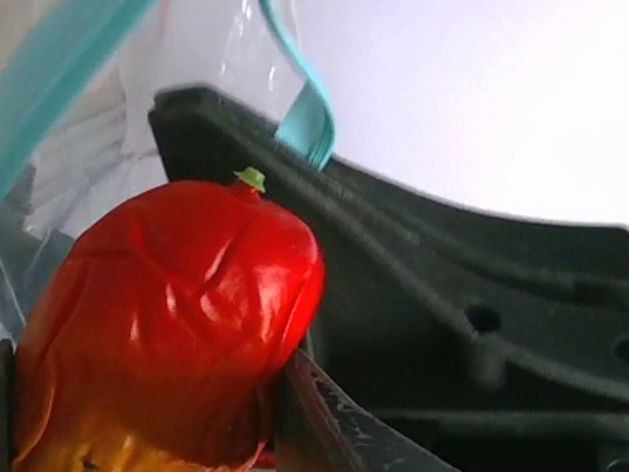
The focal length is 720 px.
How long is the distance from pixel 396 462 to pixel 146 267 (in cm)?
5.3

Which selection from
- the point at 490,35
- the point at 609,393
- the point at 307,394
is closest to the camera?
the point at 307,394

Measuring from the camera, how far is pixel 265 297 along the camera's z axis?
0.405ft

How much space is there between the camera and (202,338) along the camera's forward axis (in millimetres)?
120

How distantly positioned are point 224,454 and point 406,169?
553mm

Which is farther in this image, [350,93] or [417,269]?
[350,93]

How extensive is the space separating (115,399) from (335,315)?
68 millimetres

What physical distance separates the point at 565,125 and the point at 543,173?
0.042m

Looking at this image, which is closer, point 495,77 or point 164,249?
point 164,249

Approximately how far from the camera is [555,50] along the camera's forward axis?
1.997 feet

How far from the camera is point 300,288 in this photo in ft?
0.421

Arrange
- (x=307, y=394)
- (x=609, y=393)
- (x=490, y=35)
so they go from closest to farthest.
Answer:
(x=307, y=394) < (x=609, y=393) < (x=490, y=35)

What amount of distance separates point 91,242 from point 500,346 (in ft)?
0.294

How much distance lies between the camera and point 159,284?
117 mm

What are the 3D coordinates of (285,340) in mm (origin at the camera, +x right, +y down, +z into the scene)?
(-5, 19, 128)

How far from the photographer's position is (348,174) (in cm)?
16.4

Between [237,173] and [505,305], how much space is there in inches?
2.60

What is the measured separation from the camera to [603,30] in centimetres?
59.9

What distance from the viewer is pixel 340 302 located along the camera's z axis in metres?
0.169

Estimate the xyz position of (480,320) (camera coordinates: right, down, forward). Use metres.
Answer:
(0.036, 0.019, 0.166)

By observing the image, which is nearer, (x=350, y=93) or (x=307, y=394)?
(x=307, y=394)

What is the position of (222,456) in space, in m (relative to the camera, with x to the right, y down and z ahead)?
(-0.016, 0.040, 0.126)

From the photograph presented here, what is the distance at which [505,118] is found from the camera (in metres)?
0.632
